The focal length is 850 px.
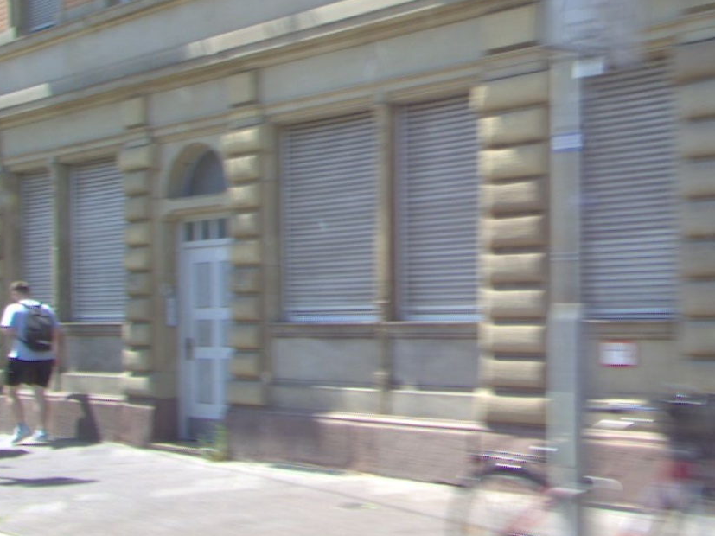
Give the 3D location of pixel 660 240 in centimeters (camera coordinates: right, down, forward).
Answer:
(237, -22, 640)

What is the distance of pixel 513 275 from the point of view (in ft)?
22.7

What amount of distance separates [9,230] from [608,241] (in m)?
8.95

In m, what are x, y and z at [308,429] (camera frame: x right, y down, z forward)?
(-0.46, 1.52, 8.50)

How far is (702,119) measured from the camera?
5976mm

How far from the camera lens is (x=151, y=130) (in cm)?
1053

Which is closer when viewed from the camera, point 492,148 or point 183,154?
point 492,148

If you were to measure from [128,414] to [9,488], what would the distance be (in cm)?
225

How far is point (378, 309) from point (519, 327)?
1.65m

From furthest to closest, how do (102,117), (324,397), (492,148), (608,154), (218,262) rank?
(102,117)
(218,262)
(324,397)
(492,148)
(608,154)

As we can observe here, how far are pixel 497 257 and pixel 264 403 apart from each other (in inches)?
127

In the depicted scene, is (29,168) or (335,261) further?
(29,168)

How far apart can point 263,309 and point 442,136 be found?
2.64m

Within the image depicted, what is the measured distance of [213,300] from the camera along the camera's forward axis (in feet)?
33.5

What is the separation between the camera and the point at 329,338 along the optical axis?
8560 mm

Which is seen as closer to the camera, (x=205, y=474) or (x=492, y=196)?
(x=492, y=196)

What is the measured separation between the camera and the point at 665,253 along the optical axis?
6367mm

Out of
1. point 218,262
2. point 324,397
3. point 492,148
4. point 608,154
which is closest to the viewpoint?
point 608,154

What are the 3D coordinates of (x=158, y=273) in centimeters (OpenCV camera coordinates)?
(-222, 8, 1045)

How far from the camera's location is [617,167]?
6.71 m

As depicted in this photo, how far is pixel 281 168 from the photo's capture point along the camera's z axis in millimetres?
9277

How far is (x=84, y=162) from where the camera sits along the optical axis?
11.9 metres

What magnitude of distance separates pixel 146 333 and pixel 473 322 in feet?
14.4
